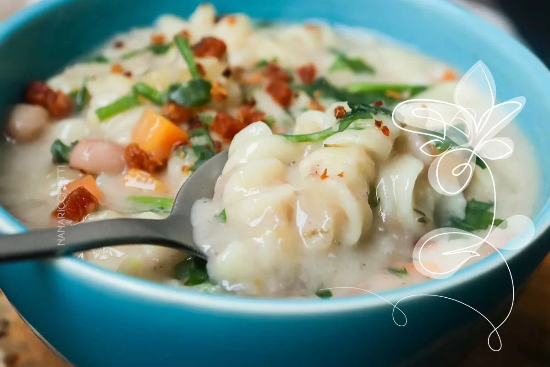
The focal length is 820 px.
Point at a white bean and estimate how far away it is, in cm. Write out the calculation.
Position in the image: (98, 157)
Edge pixels: (70, 154), (123, 159)
Size in the image = sqrt((123 - 70)^2 + (159 - 154)^2) = 53 px
Real size: about 1.4 cm
Distance = focal length * real size / size in the image = 820 * 1.4 / 53 = 21.7 cm
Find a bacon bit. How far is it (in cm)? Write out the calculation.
Position in the image: (76, 205)
Edge pixels: (52, 216), (95, 197)
Size in the image = sqrt((95 - 52)^2 + (216 - 197)^2) = 47 px
Real size: about 1.1 cm
Distance = focal length * real size / size in the image = 820 * 1.1 / 47 = 19.2 cm
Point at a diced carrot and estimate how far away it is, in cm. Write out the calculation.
Position in the image: (157, 135)
Edge pixels: (135, 125), (184, 143)
Size in the image = sqrt((184 - 135)^2 + (143 - 125)^2) = 52 px
Real size: about 1.4 cm
Distance = focal length * real size / size in the image = 820 * 1.4 / 52 = 22.1 cm
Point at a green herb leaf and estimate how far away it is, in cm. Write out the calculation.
Position in the image: (360, 91)
Edge pixels: (296, 87), (424, 89)
Size in the image = sqrt((424 - 296)^2 + (89 - 87)^2) = 128 px
Real size: about 3.8 cm
Distance = focal length * real size / size in the image = 820 * 3.8 / 128 = 24.3 cm
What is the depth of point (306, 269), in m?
0.168
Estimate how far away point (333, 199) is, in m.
0.173
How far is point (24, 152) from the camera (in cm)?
21.9
